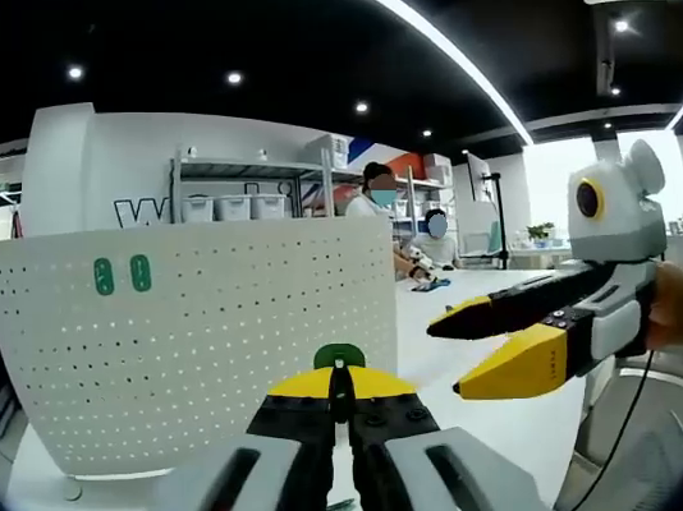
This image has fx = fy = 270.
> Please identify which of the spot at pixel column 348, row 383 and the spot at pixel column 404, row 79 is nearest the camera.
The spot at pixel column 348, row 383
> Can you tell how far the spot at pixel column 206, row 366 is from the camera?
0.31 metres
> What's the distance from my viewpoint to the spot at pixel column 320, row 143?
2.96 metres
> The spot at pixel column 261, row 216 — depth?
2.31 metres
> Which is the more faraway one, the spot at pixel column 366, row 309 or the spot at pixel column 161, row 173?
The spot at pixel column 161, row 173
